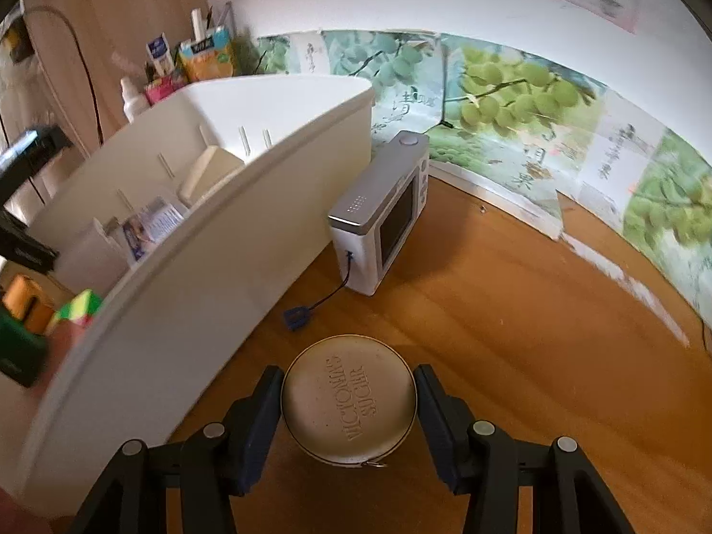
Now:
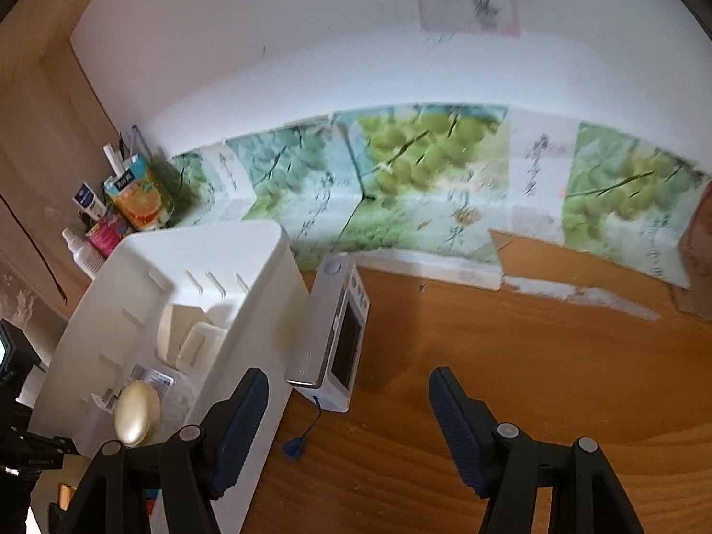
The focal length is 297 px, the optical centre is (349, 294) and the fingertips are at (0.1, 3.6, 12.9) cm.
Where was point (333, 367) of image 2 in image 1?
[382, 227]
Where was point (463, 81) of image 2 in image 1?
[572, 48]
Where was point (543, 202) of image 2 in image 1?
[611, 190]
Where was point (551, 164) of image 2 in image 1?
[630, 157]
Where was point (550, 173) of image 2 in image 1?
[627, 164]
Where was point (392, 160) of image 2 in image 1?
[482, 95]
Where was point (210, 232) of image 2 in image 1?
[284, 83]
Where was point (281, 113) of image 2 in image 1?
[389, 19]
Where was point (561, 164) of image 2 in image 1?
[639, 160]
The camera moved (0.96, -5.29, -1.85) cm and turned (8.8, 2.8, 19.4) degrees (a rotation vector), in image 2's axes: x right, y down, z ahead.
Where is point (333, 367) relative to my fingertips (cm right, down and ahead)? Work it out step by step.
Match in image 1: (382, 227)
Lens distortion: small
Without the rotation = (382, 227) rotated by (-8.8, -2.8, -19.4) degrees = (351, 268)
Parallax in y = 268 - 367 = -99 px
Pixels from centre = 268 - 294 = -26 px
Depth = (focal length · move down - pixels from centre · move ahead) / parallax = (297 · (-5.29) - (-26) · (-1.85)) / (-99) = (-1571.13 - 48.1) / (-99) = -1619.23 / (-99) = 16.4 cm
Right of the camera ≈ -0.9 cm
Down from the camera ≈ 4.2 cm
Offset = (right, down, depth) - fingertips = (-0.9, 4.2, 16.4) - (0.1, 3.6, 12.9) = (-1.0, 0.6, 3.5) cm
Between the fingers? no
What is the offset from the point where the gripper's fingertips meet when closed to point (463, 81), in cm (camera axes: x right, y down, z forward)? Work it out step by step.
Match in image 1: (572, 48)
Lens distortion: too large to triangulate
Estimated depth ≈ 17.2 cm
Right of the camera ≈ 8.7 cm
Down from the camera ≈ -16.4 cm
Offset = (right, down, depth) - fingertips = (8.7, -16.4, 17.2) - (0.1, 3.6, 12.9) = (8.6, -20.0, 4.3) cm
Between the fingers? no
